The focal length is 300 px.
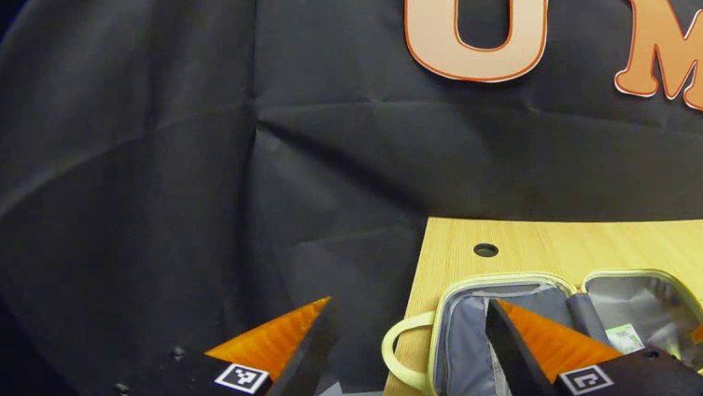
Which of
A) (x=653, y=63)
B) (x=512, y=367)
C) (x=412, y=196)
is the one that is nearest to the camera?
(x=512, y=367)

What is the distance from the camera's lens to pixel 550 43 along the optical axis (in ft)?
1.36

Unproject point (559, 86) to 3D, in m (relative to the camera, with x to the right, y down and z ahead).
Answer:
(0.413, -0.257, 0.457)

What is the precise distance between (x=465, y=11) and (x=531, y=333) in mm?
625

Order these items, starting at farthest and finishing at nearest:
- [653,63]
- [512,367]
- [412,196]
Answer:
[412,196], [653,63], [512,367]

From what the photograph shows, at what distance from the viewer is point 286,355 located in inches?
3.90

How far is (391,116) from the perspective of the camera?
2.105 ft

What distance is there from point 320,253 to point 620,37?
0.96m

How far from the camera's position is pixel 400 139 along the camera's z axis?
663 mm

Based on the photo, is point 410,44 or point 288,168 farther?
point 288,168

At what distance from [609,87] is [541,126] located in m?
0.19

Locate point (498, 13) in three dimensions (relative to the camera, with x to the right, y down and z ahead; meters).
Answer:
(0.270, -0.417, 0.431)

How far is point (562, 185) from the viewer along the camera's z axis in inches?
23.06

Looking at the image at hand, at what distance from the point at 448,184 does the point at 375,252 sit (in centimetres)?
30.3

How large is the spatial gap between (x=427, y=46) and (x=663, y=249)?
0.83m

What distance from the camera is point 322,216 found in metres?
0.80

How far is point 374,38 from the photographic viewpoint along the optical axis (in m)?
0.56

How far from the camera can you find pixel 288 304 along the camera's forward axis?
0.87 m

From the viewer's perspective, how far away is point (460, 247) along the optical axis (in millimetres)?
639

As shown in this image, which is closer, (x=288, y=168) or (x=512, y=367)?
(x=512, y=367)

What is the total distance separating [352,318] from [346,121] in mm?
679

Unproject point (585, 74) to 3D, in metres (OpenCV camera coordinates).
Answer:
(0.459, -0.283, 0.413)

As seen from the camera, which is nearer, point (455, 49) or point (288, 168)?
point (455, 49)
